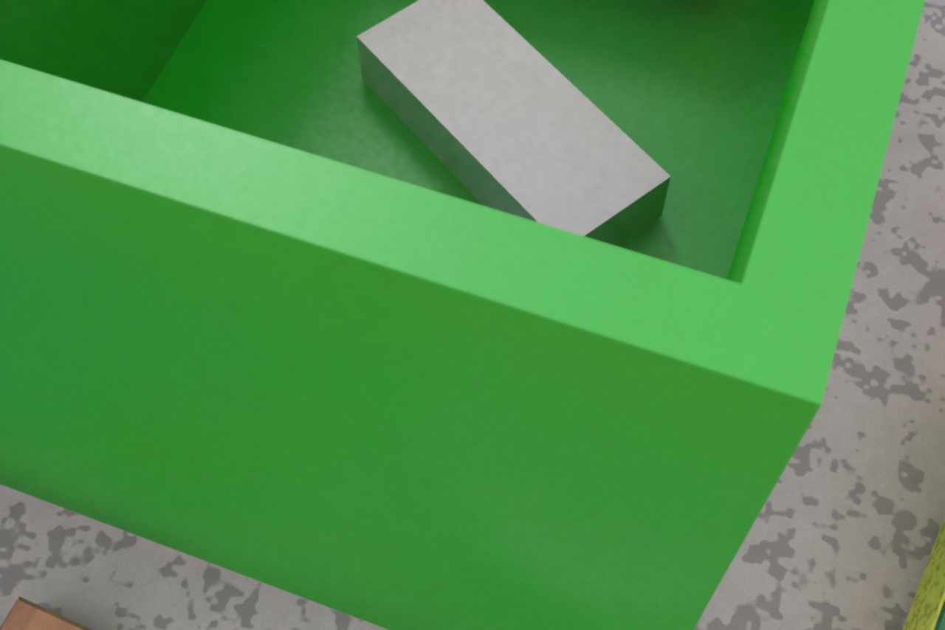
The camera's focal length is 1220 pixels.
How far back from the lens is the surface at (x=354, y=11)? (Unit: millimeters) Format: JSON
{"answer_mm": 377}
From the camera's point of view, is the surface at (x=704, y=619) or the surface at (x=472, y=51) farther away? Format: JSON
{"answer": "surface at (x=472, y=51)"}
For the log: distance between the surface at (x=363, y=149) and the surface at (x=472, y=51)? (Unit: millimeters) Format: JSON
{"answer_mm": 42}
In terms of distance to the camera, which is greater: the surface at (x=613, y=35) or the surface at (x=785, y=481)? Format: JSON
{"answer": "surface at (x=613, y=35)"}
